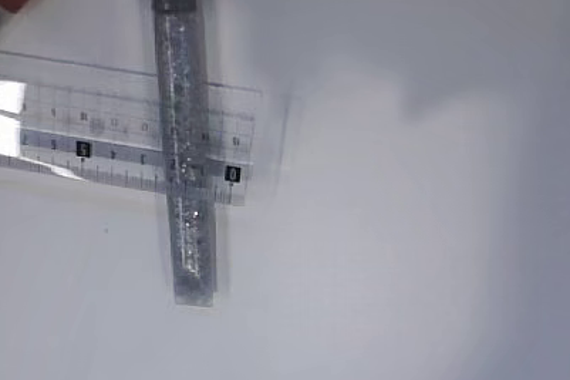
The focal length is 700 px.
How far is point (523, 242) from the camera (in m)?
0.235
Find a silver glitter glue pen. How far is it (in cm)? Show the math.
Position in the image: (182, 86)
Edge pixels: (163, 140), (208, 137)
Size in pixels = sqrt((208 - 163)**2 + (140 - 137)**2) = 45 px
Actual size ~ 1.5 cm
Depth = focal length * actual size / size in pixels = 700 * 1.5 / 45 = 23.3 cm
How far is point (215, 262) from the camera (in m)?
0.251
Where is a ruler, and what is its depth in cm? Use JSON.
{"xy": [20, 113], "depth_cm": 23.0}
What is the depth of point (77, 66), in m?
0.234
